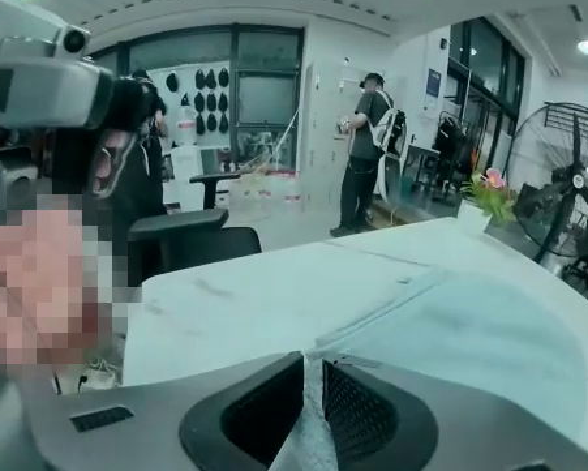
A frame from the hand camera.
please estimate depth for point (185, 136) Its depth is about 86.4 in.
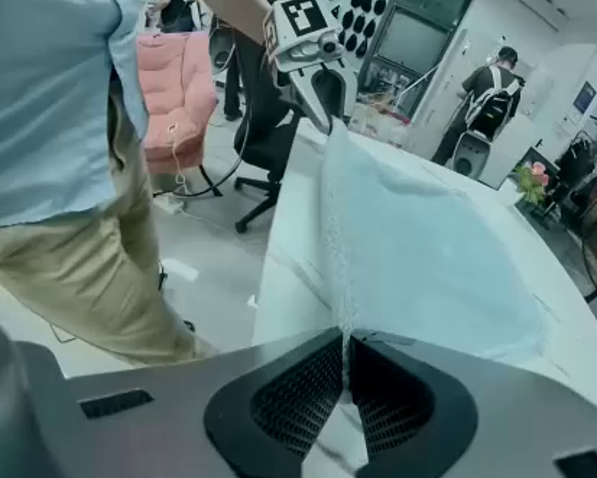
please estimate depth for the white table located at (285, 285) Its depth is about 6.8 in.
